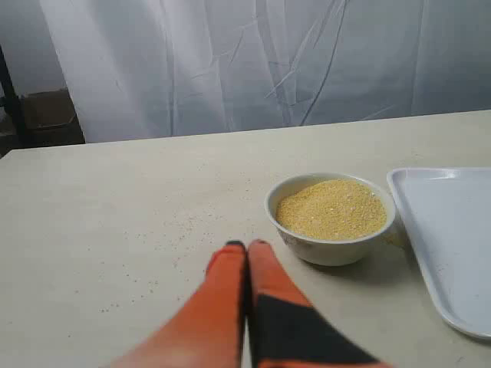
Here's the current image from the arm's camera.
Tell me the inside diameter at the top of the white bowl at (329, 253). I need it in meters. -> 0.12 m
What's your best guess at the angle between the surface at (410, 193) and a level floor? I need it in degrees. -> 0°
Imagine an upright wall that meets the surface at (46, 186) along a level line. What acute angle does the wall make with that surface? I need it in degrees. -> 90°
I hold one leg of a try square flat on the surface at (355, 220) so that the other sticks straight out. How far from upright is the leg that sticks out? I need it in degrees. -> 4°
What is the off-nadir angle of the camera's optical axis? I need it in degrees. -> 59°
